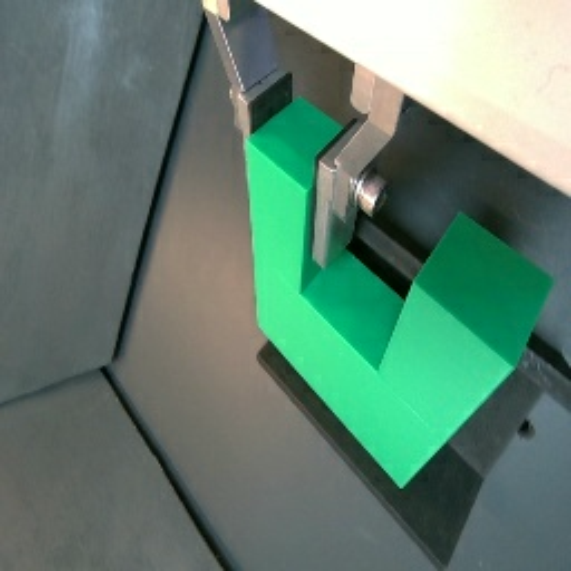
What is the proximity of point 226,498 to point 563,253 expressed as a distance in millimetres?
249

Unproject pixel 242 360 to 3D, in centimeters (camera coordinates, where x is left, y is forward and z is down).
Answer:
(2.8, 25.8, 4.2)

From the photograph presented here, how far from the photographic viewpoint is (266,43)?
4.99 inches

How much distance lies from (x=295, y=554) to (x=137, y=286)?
213mm

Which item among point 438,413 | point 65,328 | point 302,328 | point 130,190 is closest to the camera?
point 438,413

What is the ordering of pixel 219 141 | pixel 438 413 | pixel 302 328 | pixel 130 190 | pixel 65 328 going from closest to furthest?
pixel 438 413, pixel 302 328, pixel 219 141, pixel 130 190, pixel 65 328

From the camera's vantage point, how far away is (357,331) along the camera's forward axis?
0.143 metres

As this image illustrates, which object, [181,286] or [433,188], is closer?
[433,188]

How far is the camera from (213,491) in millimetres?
282

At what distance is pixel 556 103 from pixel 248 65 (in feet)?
0.311

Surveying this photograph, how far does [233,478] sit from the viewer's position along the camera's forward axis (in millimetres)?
270

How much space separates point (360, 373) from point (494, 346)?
6.0 centimetres

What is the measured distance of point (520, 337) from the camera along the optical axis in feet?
0.300

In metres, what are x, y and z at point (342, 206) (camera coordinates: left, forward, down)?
(-0.021, 0.114, -0.019)

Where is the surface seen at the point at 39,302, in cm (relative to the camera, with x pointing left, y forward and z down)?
(21.3, 30.5, 1.1)

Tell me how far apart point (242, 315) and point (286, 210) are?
0.442ft

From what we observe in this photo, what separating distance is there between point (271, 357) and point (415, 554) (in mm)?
119

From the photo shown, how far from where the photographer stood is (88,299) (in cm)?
30.9

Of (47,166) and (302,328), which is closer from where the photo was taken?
(302,328)

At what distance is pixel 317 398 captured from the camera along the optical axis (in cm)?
19.1

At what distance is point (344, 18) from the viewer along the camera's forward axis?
0.077m

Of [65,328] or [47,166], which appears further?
[65,328]

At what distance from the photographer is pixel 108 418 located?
1.070 ft
